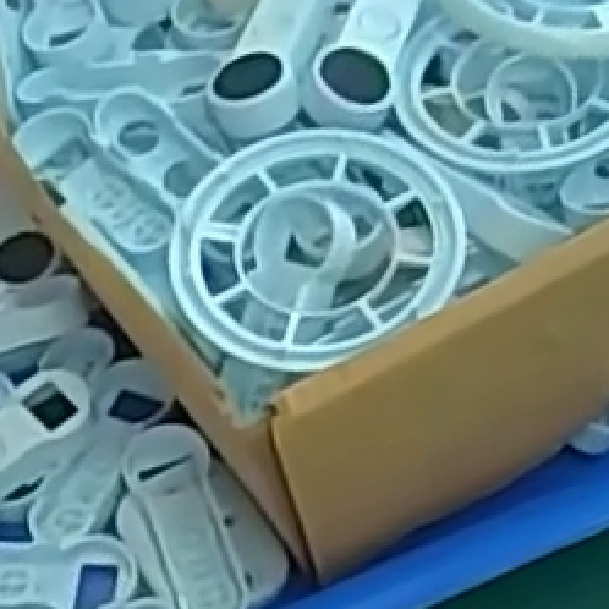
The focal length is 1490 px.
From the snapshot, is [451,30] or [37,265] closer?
[451,30]

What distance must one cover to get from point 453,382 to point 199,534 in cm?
8.0

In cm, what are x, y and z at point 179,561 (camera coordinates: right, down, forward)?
(-2.7, 5.5, 32.7)

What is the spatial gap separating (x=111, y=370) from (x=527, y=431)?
10.3 centimetres

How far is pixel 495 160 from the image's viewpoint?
303 mm

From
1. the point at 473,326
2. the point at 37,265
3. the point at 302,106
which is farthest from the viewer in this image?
the point at 37,265

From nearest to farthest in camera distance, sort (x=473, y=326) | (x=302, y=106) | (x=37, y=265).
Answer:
(x=473, y=326), (x=302, y=106), (x=37, y=265)

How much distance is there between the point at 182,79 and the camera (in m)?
0.33

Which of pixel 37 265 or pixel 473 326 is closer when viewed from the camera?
pixel 473 326

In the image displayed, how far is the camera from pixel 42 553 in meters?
0.33

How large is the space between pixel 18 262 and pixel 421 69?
0.379 ft

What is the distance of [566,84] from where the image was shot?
0.31 m

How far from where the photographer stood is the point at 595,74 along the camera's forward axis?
1.022 ft

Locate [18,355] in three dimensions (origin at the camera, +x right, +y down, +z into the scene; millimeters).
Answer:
(-67, 12, 356)

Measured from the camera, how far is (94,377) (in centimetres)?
35.6

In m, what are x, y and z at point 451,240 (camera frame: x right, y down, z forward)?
(0.029, -0.012, 0.290)

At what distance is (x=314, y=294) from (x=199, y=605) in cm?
7.4

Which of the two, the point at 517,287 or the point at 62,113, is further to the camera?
the point at 62,113

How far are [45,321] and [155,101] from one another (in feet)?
0.20

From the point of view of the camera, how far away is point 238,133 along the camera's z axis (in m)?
0.31

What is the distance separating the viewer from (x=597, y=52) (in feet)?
1.01

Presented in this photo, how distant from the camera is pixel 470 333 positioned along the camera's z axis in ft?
0.89

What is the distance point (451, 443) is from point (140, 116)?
0.323 feet
